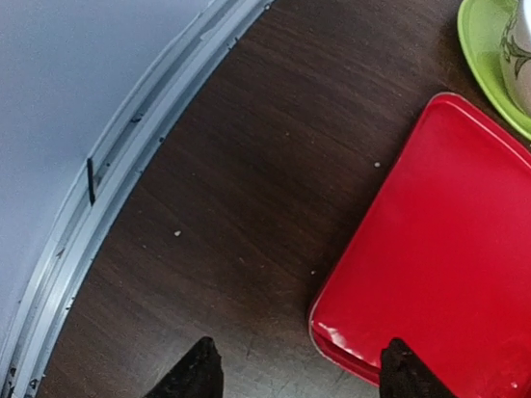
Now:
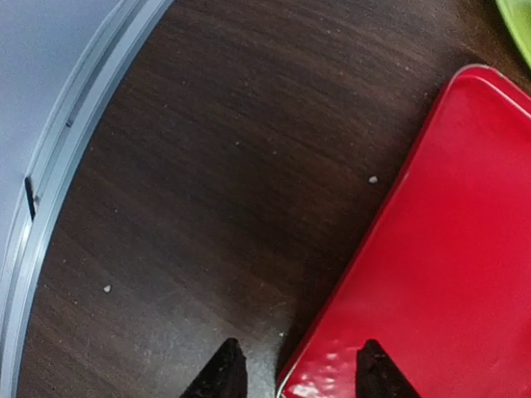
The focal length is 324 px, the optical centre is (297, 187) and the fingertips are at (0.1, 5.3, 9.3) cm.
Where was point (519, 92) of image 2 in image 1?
[480, 113]
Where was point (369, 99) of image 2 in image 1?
[374, 113]
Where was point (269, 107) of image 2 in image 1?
[309, 113]
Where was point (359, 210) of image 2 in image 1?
[368, 185]
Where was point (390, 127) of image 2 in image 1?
[388, 132]
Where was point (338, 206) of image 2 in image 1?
[354, 181]
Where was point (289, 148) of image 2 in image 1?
[322, 140]
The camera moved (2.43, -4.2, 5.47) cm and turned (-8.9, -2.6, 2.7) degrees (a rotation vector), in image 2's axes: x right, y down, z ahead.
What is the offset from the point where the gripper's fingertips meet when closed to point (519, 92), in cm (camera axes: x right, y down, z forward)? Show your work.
In image 1: (480, 113)
Lens distortion: large, but it mostly cancels out here
With the camera's turn undone = (480, 113) rotated by (8.9, 2.6, -2.7) degrees = (505, 45)
Parallax in y = 45 - 92 = -47 px
Pixels from centre = 45 - 187 = -142 px
Depth = (focal length * move down - pixels from centre * move ahead) / parallax = (324 * (-4.2) - (-142) * 5.47) / (-47) = (-1360.8 - (-776.74)) / (-47) = -584.06 / (-47) = 12.4 cm
Right of the camera ≈ 10.5 cm
Down from the camera ≈ -4.4 cm
From the fingertips = (right, down, depth) - fingertips = (10.5, -4.4, 12.4) - (0.1, 5.3, 9.3) = (10.4, -9.7, 3.1) cm
Between the fingers? no
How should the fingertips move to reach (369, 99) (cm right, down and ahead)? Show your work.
In image 1: (374, 113)
Lens distortion: small
With the camera's turn undone = (374, 113) rotated by (8.9, 2.6, -2.7) degrees = (389, 52)
Parallax in y = 52 - 99 = -47 px
Pixels from centre = 52 - 187 = -135 px
Depth = (focal length * move down - pixels from centre * move ahead) / parallax = (324 * (-4.2) - (-135) * 5.47) / (-47) = (-1360.8 - (-738.45)) / (-47) = -622.35 / (-47) = 13.2 cm
Right of the camera ≈ 3.1 cm
Down from the camera ≈ -3.7 cm
From the fingertips = (right, down, depth) - fingertips = (3.1, -3.7, 13.2) - (0.1, 5.3, 9.3) = (3.0, -9.0, 3.9) cm
Between the fingers? no
